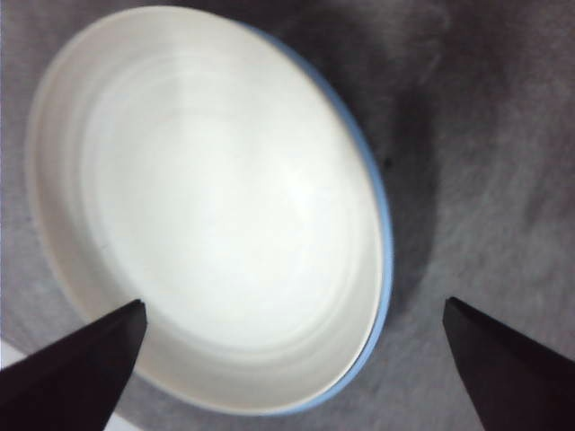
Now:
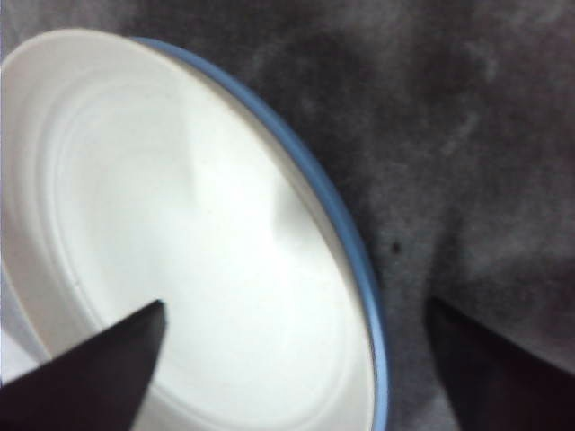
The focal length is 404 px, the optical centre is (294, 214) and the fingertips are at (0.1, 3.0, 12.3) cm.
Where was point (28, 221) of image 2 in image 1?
[62, 190]
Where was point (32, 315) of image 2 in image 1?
[67, 276]
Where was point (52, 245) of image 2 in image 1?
[84, 211]
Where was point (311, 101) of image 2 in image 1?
[321, 58]
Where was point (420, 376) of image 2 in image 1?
[409, 265]
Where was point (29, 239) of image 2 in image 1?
[63, 206]
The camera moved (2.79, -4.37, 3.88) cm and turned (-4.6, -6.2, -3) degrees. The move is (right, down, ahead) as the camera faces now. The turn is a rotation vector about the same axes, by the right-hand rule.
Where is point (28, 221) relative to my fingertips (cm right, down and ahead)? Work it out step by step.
In image 1: (62, 190)
Lens distortion: small
With the camera's turn undone = (62, 190) rotated by (4.6, 6.2, 3) degrees = (117, 149)
Shift in x = 117 - 28 = 89 px
Pixels from centre = 117 - 294 = -177 px
Depth = (focal length × move right - pixels from centre × move ahead) / shift = (404 × 2.79 - (-177) × 3.88) / 89 = (1127.16 - (-686.76)) / 89 = 1813.92 / 89 = 20.4 cm
Right of the camera = (x - centre x) × depth / focal length = (28 - 294) × 20.4 / 404 = -13.4 cm
Down from the camera = (y - centre y) × depth / focal length = (221 - 214) × 20.4 / 404 = 0.4 cm
From the fingertips = (right, down, depth) - fingertips = (-13.4, 0.4, 20.4) - (0.1, 3.0, 12.3) = (-13.5, -2.6, 8.1) cm
Is that point where the fingertips would close? no
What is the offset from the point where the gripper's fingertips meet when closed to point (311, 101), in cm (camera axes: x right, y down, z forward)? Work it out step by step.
In image 1: (321, 58)
Lens distortion: small
With the camera's turn undone = (321, 58) rotated by (4.6, 6.2, 3) degrees = (377, 20)
Shift in y = 20 - 101 = -81 px
Pixels from centre = 20 - 214 = -194 px
Depth = (focal length × move down - pixels from centre × move ahead) / shift = (404 × (-4.37) - (-194) × 3.88) / (-81) = (-1765.48 - (-752.72)) / (-81) = -1012.76 / (-81) = 12.5 cm
Right of the camera = (x - centre x) × depth / focal length = (311 - 294) × 12.5 / 404 = 0.5 cm
Down from the camera = (y - centre y) × depth / focal length = (101 - 214) × 12.5 / 404 = -3.5 cm
From the fingertips = (right, down, depth) - fingertips = (0.5, -3.5, 12.5) - (0.1, 3.0, 12.3) = (0.4, -6.5, 0.2) cm
Is that point where the fingertips would close? no
